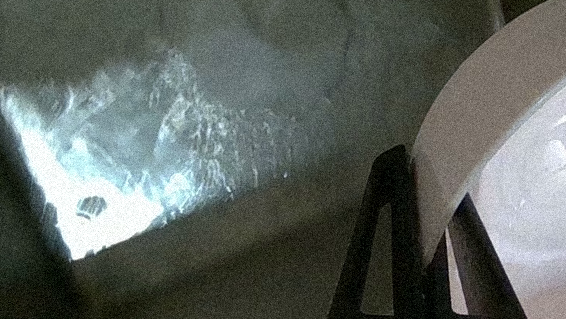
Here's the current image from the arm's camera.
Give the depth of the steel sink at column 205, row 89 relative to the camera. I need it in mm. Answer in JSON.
{"estimate_mm": 463}
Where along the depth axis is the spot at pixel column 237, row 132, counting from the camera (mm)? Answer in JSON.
{"estimate_mm": 470}
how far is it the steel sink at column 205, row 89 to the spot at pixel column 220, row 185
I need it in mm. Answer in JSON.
{"estimate_mm": 87}
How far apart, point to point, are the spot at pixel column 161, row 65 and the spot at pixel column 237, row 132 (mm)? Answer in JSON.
{"estimate_mm": 85}
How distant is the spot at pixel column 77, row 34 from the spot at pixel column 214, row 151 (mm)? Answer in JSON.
{"estimate_mm": 143}
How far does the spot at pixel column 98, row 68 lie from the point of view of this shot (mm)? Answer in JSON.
{"estimate_mm": 444}
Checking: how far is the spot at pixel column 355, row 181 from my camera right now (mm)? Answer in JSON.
{"estimate_mm": 496}
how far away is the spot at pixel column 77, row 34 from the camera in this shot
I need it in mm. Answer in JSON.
{"estimate_mm": 439}
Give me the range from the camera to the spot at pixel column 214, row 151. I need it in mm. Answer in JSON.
{"estimate_mm": 466}
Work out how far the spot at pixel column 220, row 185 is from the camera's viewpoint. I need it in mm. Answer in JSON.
{"estimate_mm": 468}
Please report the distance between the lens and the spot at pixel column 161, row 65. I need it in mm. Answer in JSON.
{"estimate_mm": 454}
